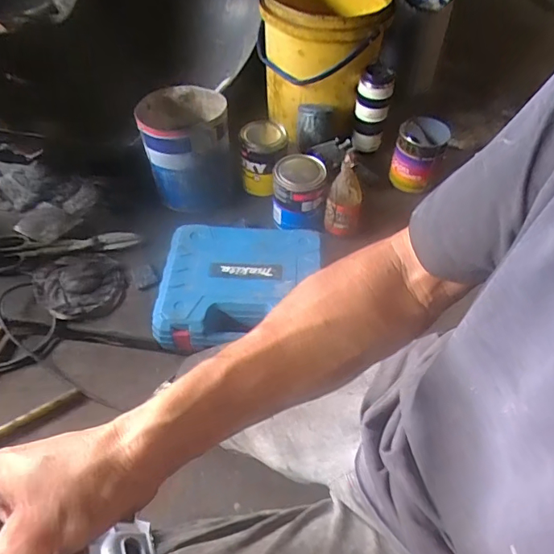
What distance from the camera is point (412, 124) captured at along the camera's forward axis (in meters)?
0.985

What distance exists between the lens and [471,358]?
32.4 cm

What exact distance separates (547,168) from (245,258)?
599mm

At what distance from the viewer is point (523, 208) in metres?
0.267

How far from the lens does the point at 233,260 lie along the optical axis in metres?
0.815

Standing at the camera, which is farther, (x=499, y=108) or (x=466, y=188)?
(x=499, y=108)

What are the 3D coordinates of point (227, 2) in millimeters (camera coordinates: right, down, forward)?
(-102, -569, 991)

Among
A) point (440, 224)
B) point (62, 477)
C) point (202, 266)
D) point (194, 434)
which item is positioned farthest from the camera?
point (202, 266)

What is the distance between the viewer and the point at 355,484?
0.425 meters

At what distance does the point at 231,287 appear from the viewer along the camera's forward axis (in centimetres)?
78.2

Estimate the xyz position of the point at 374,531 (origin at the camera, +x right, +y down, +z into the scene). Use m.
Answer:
(0.081, 0.210, 0.395)

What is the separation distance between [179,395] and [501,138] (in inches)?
9.66

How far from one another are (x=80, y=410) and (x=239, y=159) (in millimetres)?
564

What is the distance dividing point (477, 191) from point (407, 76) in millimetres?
988

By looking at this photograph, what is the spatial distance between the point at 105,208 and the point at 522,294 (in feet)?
2.801

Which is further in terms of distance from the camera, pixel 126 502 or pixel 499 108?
pixel 499 108

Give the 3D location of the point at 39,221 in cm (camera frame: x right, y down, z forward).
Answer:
(-47.4, -11.2, 95.7)

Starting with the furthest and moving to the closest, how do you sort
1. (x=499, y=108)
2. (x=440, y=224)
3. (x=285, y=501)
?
(x=499, y=108), (x=285, y=501), (x=440, y=224)

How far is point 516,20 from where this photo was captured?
1211mm

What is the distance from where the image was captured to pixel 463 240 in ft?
0.994

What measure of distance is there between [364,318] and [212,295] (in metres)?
0.467

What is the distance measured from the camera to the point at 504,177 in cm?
27.2
